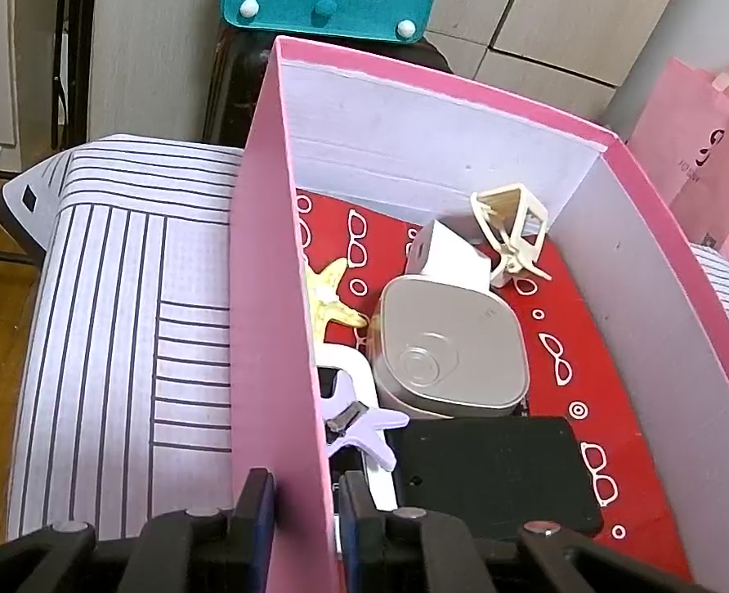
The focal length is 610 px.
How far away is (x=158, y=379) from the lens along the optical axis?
255 millimetres

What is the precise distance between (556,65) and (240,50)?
0.69 metres

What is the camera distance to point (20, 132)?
1114mm

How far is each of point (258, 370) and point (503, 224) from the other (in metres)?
0.20

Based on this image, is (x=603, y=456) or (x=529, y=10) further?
(x=529, y=10)

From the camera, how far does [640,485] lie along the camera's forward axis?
0.882 feet

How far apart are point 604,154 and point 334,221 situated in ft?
0.56

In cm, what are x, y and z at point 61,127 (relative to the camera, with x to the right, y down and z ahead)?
(-66.8, -39.4, 121.4)

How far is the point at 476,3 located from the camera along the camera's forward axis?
1.03m

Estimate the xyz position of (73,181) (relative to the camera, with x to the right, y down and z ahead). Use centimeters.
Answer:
(-16.7, -7.0, 32.2)

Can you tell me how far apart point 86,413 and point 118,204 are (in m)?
0.13

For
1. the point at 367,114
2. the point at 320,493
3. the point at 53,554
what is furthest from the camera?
the point at 367,114

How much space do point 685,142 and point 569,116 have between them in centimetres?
81.8

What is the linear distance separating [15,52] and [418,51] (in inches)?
29.82

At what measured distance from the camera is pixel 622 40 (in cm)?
114.0

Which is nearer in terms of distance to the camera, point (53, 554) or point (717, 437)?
point (53, 554)

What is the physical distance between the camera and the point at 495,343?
0.29 metres

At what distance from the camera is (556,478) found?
250 mm

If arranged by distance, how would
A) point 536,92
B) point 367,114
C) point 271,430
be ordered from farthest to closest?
1. point 536,92
2. point 367,114
3. point 271,430

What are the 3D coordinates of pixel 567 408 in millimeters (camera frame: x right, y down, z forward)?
(104, 55, 295)

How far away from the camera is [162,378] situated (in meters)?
0.26

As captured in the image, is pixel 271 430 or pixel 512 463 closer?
pixel 271 430

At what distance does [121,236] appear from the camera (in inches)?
11.92
